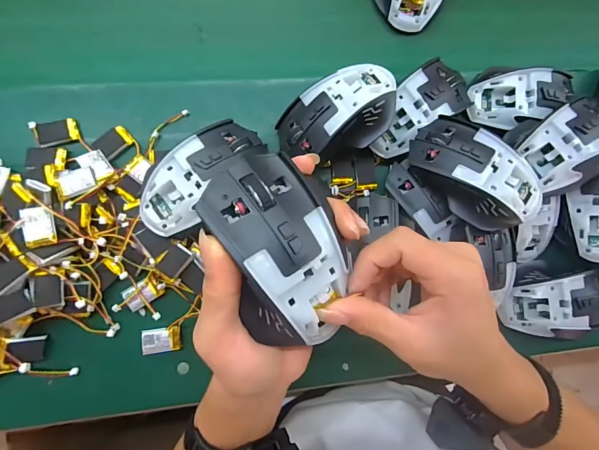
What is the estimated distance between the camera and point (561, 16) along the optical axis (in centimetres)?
93.3

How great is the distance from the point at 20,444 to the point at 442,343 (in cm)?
74.4

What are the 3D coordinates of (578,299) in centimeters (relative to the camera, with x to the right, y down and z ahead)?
(26.2, 7.0, 32.4)

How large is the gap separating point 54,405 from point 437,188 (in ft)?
1.30

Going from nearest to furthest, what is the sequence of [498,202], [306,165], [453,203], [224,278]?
[224,278] < [306,165] < [498,202] < [453,203]

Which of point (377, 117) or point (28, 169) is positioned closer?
point (377, 117)

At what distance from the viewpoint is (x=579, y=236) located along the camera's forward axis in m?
0.33

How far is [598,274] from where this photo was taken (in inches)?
13.52

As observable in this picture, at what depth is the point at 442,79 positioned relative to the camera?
0.33 m

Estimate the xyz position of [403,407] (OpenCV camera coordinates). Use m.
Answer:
(0.104, 0.179, 0.367)

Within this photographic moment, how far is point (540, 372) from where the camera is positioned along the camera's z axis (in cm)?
27.8

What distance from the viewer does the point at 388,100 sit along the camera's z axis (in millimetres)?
308

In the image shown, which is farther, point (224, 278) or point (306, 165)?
point (306, 165)

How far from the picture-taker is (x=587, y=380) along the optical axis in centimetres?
118.6

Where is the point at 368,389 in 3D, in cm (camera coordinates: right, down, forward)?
(7.7, 17.7, 40.4)

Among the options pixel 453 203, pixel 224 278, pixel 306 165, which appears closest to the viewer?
pixel 224 278

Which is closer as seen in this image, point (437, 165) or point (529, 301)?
point (437, 165)

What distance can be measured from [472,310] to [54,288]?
1.052 feet

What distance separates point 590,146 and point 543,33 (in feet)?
3.26

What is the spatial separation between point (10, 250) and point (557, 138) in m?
0.47

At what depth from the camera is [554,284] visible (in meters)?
0.33

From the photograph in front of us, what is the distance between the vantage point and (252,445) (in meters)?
0.29

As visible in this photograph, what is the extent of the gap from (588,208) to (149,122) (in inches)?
16.66
